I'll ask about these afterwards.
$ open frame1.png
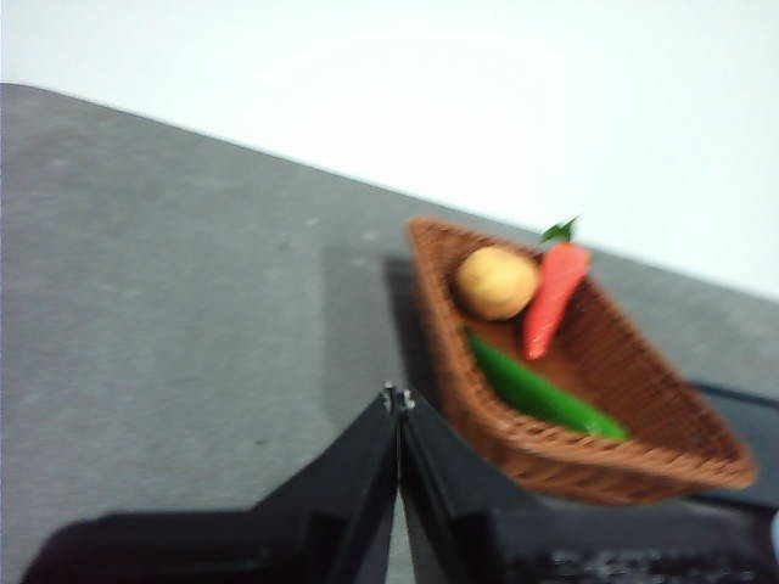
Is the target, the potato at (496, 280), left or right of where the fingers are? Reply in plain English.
With respect to the fingers, the potato at (496, 280) is located on the right.
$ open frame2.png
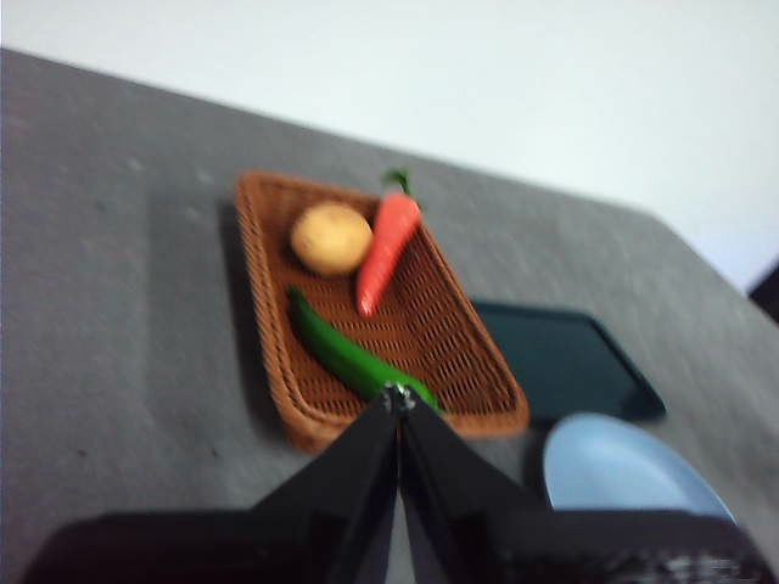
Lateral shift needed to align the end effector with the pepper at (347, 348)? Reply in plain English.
The left/right gap between the gripper fingers and the pepper at (347, 348) measures 3.8 cm to the left.
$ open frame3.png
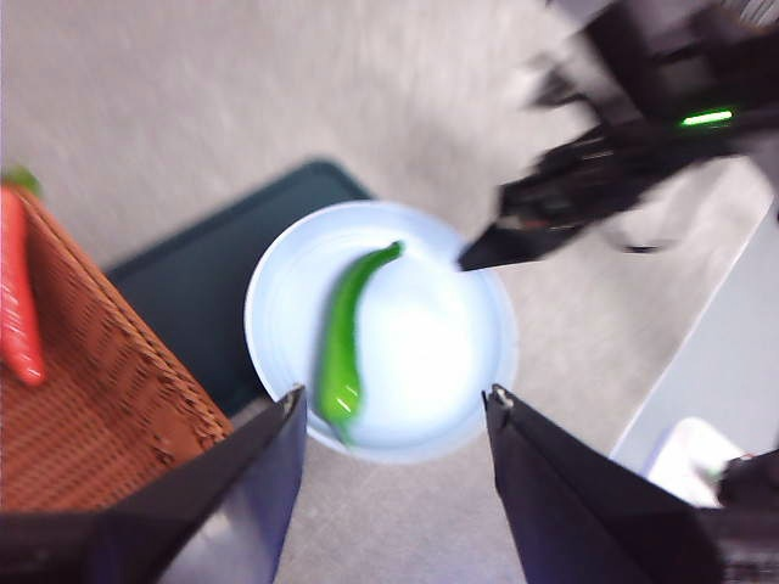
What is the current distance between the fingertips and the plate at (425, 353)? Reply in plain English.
From the fingertips, the distance to the plate at (425, 353) comes to 34.0 cm.
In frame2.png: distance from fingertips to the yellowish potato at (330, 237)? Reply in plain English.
The distance from the fingertips to the yellowish potato at (330, 237) is 35.2 cm.
